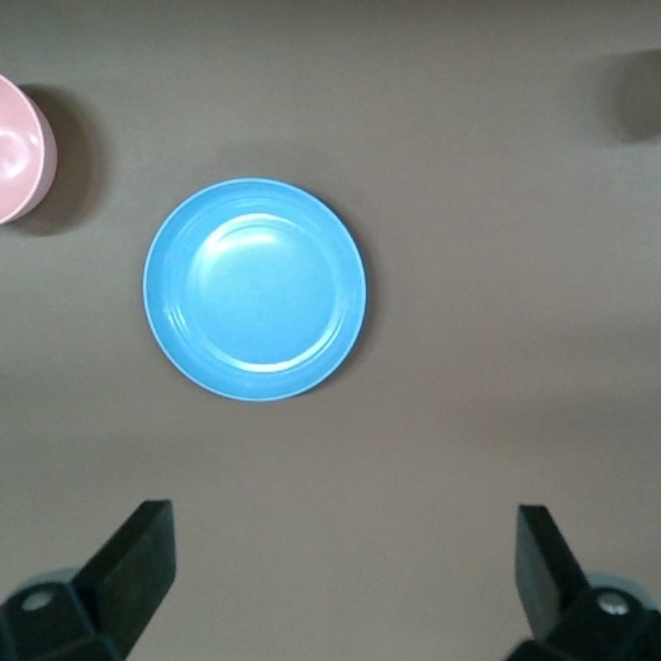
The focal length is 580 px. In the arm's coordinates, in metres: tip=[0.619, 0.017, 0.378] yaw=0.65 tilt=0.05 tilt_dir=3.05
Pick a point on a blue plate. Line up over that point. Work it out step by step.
Blue plate: at (253, 289)
Spot straight below the gripper: (387, 335)
Error right in the picture ≈ -0.123 m
Error up in the picture ≈ 0.045 m
Picture right, in the arm's axes = (cos(yaw), sin(yaw)) = (cos(0.65), sin(0.65)) = (0.796, 0.605)
Picture up, in the arm's axes = (-sin(yaw), cos(yaw)) = (-0.605, 0.796)
Move = error right × picture right + error up × picture up = -0.123 × (0.796, 0.605) + 0.045 × (-0.605, 0.796) = (-0.125, -0.039) m
New position = tip + move = (0.619, 0.017) + (-0.125, -0.039) = (0.494, -0.022) m
Length of the move = √((-0.125)² + (-0.039)²) = 0.131 m
Lined up before the move (within 0.02 m)? 0.131 ≥ 0.02, so no
